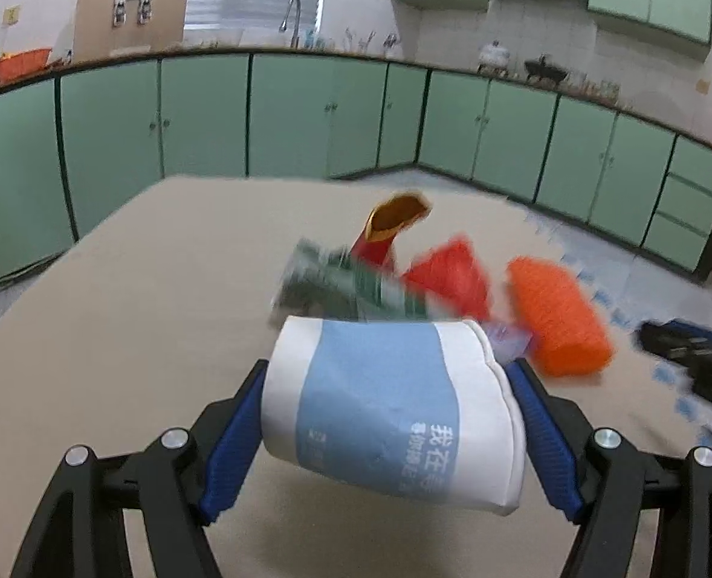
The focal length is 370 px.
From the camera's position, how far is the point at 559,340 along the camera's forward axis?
21.6 cm

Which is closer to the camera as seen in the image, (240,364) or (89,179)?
(240,364)

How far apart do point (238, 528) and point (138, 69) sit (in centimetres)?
155.0

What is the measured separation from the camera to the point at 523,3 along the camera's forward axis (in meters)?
1.930

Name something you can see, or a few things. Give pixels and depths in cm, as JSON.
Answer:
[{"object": "tabletop", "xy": [118, 311], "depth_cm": 25.0}, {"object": "white-and-blue paper cup", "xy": [390, 408], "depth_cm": 9.5}]

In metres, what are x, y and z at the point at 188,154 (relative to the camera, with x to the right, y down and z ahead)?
(-0.740, -0.569, 1.421)

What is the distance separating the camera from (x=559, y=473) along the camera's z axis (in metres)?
0.069

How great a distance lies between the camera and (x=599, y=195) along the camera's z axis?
1.722m

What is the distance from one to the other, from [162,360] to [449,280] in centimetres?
18.9

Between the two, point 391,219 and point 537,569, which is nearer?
point 537,569

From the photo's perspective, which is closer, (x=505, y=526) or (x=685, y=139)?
(x=505, y=526)

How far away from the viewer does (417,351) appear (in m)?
0.111

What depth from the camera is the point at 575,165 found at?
69.58 inches

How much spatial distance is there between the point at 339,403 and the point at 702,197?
2199mm

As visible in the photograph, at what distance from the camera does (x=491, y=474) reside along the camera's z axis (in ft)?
0.273

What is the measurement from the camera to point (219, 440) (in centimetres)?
8.0

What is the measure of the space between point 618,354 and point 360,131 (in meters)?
2.071

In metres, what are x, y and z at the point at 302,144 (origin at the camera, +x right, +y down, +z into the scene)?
(-0.289, -0.744, 1.819)
